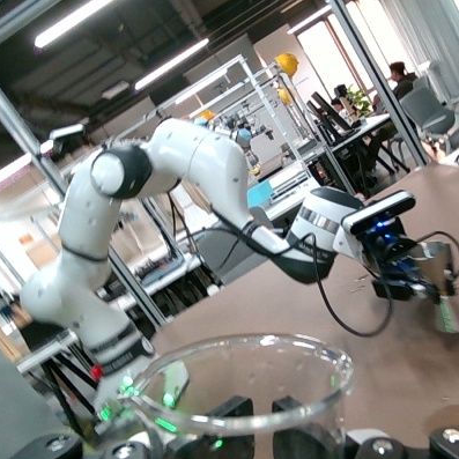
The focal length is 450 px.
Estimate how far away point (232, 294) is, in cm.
155.1
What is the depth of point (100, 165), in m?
0.81
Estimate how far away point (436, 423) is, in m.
0.52
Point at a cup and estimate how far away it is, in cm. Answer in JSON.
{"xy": [254, 444], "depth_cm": 10.1}
